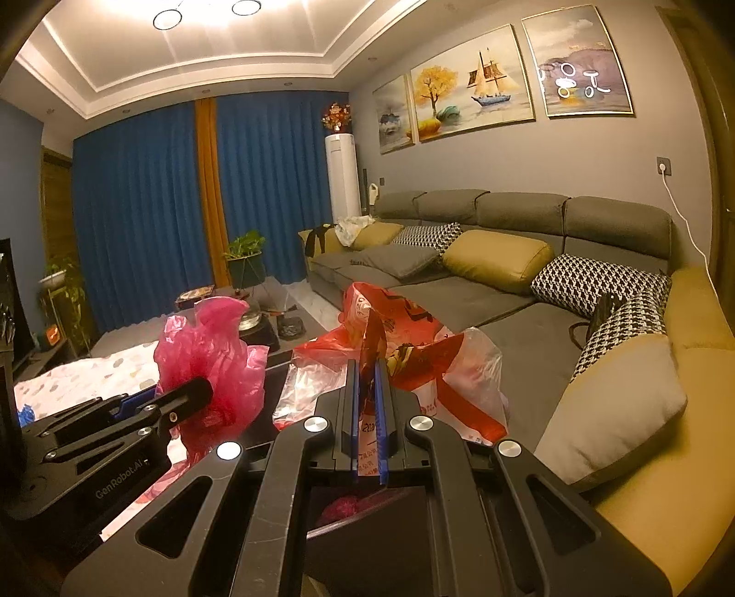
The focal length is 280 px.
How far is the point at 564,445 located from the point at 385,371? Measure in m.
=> 0.39 m
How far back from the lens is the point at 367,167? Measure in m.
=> 3.21 m
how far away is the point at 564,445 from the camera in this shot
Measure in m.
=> 0.30 m
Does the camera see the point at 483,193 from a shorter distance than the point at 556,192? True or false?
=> false
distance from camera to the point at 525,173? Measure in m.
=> 1.51 m
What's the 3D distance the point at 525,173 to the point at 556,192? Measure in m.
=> 0.26 m
